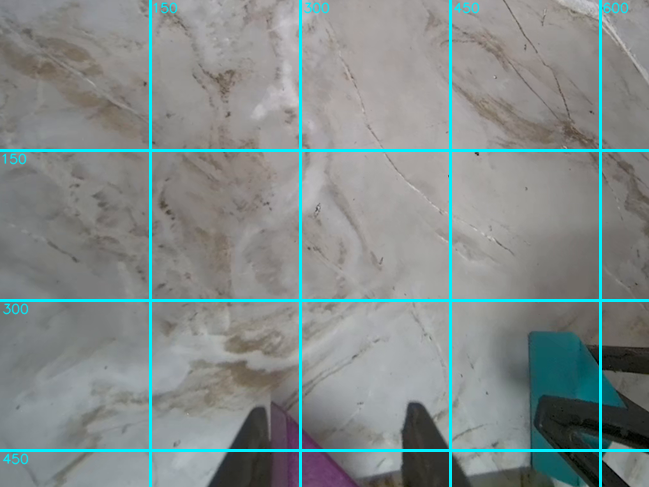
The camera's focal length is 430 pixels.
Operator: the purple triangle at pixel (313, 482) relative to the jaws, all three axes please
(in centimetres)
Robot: 0.8 to the left; 5.9 down; 2.3 forward
